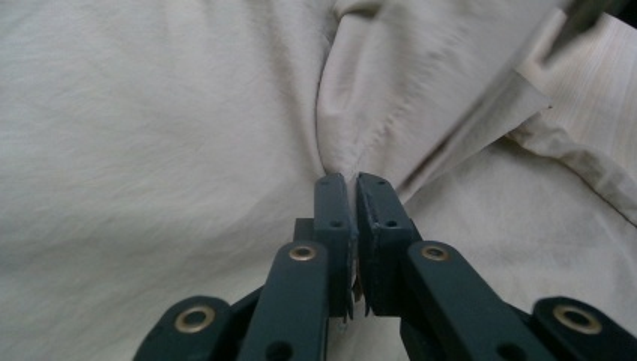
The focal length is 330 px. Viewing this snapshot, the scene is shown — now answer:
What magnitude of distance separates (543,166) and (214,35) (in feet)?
0.705

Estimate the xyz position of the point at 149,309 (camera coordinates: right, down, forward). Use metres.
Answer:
(-0.056, 0.043, 0.108)

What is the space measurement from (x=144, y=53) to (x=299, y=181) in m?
0.113

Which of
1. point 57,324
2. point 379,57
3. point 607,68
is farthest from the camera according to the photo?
point 607,68

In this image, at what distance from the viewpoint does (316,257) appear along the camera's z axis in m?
0.069

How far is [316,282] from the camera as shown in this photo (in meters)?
0.062

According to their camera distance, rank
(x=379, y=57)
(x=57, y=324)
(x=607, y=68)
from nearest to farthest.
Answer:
(x=57, y=324) → (x=379, y=57) → (x=607, y=68)

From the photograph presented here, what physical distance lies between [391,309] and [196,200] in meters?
0.089

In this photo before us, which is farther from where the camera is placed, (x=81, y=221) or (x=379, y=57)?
(x=379, y=57)

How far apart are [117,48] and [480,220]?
0.680ft

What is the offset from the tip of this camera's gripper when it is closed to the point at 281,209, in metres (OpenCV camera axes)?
(-0.024, 0.004, 0.012)

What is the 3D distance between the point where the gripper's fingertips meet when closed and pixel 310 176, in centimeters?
2.6

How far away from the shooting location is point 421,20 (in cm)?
18.1

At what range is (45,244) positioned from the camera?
0.362 feet

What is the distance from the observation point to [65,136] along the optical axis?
0.134 metres

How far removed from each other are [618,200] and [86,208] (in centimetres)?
28.0

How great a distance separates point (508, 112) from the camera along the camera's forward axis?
0.177 metres

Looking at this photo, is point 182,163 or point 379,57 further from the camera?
point 379,57

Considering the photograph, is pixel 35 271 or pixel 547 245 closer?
pixel 35 271

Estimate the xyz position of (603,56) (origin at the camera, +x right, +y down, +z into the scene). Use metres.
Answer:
(0.286, -0.125, 0.325)

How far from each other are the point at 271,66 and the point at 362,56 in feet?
0.158

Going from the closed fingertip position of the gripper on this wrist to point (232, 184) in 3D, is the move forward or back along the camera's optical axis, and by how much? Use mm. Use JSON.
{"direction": "forward", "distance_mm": 26}

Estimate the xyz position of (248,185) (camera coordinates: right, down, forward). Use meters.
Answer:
(-0.030, 0.002, 0.138)

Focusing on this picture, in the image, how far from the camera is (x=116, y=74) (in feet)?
0.518

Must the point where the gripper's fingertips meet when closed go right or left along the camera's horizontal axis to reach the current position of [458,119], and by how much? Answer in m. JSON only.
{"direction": "right", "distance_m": 0.060}

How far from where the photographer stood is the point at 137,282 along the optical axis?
4.37 inches

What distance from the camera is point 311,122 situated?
0.146 m
